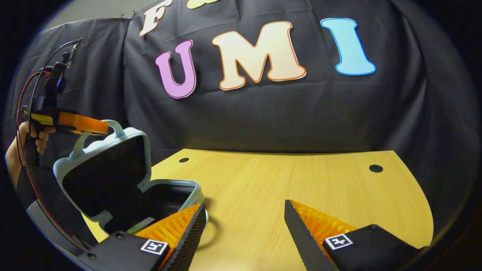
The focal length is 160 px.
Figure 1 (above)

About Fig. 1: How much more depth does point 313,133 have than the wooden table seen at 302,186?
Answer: Approx. 0.164 metres.
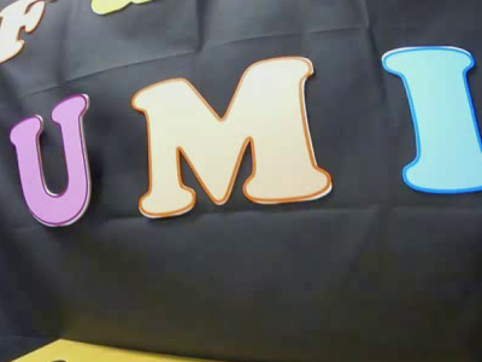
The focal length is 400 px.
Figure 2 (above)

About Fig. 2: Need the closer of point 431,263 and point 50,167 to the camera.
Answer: Point 431,263.
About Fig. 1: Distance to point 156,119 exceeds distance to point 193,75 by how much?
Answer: Approx. 0.202 metres.
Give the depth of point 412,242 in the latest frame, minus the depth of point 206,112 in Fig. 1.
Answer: -0.150 metres.
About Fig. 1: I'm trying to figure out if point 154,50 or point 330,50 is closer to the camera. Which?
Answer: Point 330,50.
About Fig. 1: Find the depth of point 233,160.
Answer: Approx. 0.695 metres.
